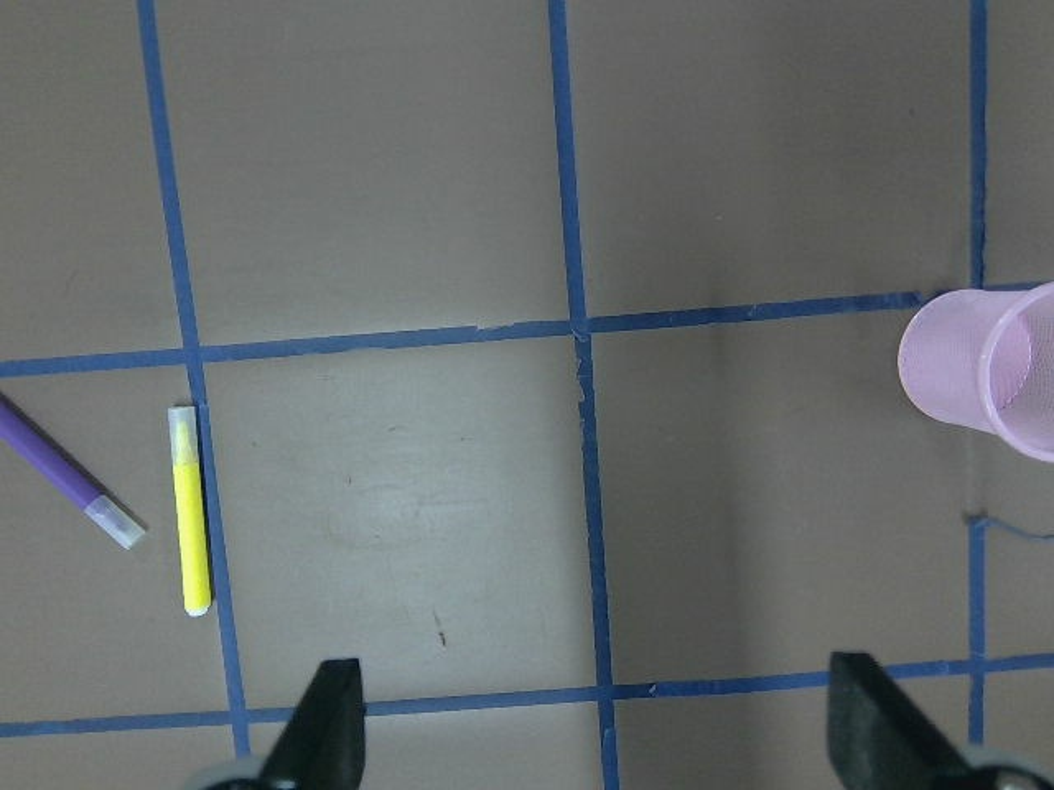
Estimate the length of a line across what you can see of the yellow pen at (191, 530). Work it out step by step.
True size: about 13.5 cm
Endpoints: (181, 405), (199, 617)
Size in the image = sqrt((199 - 181)^2 + (617 - 405)^2) = 213 px
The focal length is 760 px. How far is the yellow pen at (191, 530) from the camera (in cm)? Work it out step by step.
Distance = focal length * true size / size in the image = 760 * 13.5 / 213 = 48.2 cm
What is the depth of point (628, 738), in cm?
50.2
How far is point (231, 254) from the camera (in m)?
0.465
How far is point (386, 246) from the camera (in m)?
0.463
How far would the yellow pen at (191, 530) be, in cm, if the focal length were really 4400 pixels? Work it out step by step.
Distance = focal length * true size / size in the image = 4400 * 13.5 / 213 = 278.9 cm
